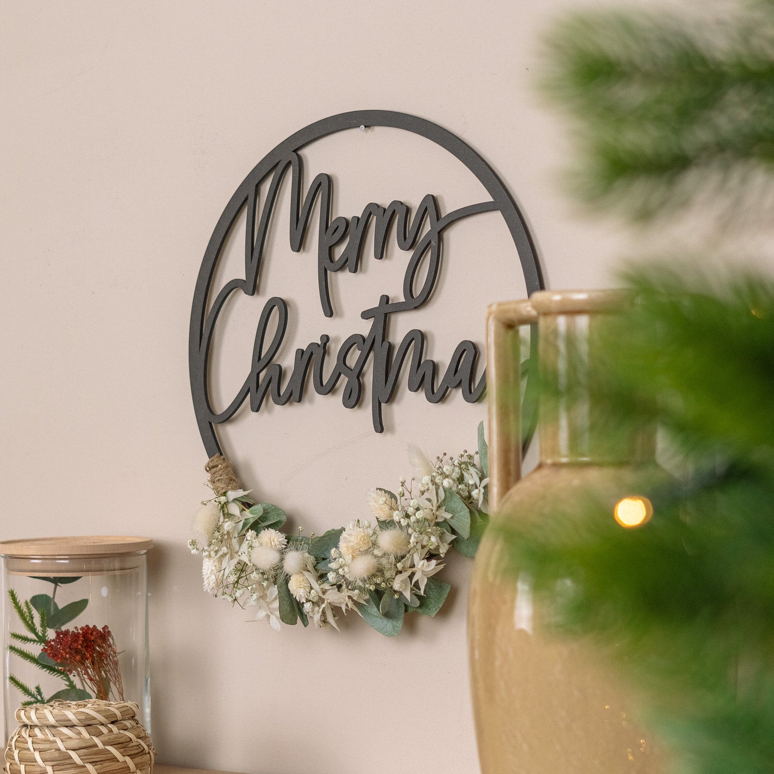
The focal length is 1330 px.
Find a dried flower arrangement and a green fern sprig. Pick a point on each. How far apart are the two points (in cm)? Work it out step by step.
Dried flower arrangement: pixel (349, 550), depth: about 77.1 cm
Green fern sprig: pixel (34, 660), depth: about 83.8 cm
Gap in the image plane: about 21.5 cm
Depth gap = 83.8 - 77.1 = 6.7 cm
Distance = sqrt(gap in the image plane^2 + depth gap^2) = sqrt(21.5^2 + 6.7^2) = 22.5 cm
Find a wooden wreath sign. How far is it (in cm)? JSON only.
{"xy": [421, 502], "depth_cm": 76.7}
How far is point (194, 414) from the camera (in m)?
0.89
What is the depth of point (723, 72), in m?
0.37
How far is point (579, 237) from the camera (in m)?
0.77
